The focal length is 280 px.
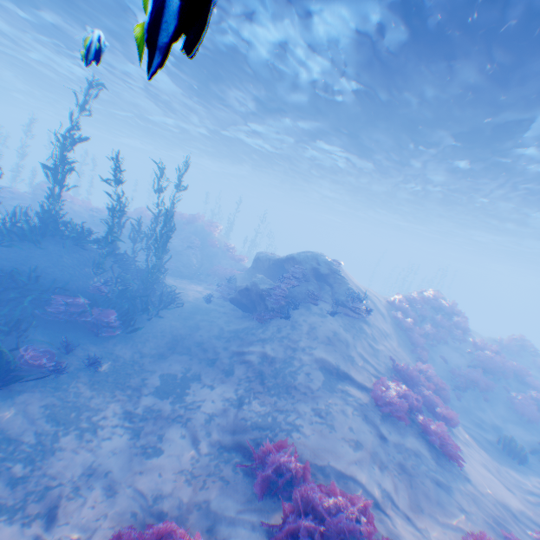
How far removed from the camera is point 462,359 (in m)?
15.7

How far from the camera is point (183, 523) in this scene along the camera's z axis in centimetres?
564

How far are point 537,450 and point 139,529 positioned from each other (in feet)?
52.3

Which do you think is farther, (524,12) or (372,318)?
(372,318)

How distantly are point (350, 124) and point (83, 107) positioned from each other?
45.2 ft

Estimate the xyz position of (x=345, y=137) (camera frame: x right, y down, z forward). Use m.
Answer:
(5.14, -9.01, 18.96)

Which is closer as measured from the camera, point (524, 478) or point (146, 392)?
point (146, 392)

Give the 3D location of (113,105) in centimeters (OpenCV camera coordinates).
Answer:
(-1617, -1705, 2910)

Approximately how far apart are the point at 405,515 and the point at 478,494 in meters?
3.28

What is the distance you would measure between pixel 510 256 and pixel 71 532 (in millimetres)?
56472

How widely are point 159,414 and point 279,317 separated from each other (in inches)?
235

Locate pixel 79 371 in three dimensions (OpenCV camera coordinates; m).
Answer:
(-5.95, 3.18, 8.68)

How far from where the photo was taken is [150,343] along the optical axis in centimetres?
1067

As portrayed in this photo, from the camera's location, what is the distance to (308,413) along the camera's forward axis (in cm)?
847

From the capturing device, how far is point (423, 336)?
1646cm

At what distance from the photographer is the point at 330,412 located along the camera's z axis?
863 cm

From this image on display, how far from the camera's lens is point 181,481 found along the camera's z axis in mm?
6509

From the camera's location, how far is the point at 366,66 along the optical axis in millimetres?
11475

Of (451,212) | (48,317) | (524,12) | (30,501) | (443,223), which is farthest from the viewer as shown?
(443,223)

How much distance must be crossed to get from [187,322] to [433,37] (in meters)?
13.9

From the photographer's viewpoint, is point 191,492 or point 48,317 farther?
point 48,317

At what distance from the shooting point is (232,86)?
16.8m

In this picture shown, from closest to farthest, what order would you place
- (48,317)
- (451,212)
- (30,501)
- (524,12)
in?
(30,501)
(524,12)
(48,317)
(451,212)
